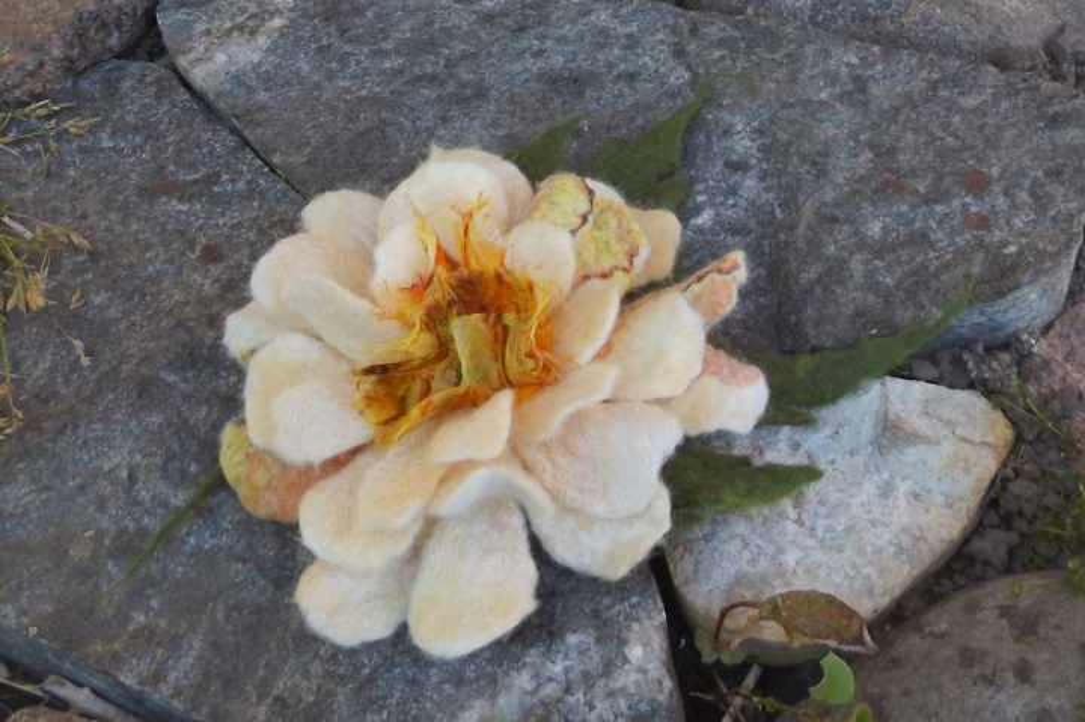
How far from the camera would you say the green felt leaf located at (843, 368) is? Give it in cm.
About 50.9 centimeters from the camera.

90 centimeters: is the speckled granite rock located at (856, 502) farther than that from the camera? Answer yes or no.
No.

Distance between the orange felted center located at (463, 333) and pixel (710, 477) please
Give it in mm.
~83 millimeters

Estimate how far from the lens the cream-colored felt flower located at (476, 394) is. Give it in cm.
The depth is 46.4 centimeters.

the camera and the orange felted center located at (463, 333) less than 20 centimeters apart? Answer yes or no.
No.

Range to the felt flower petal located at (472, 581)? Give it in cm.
It's about 45.6 centimeters away.

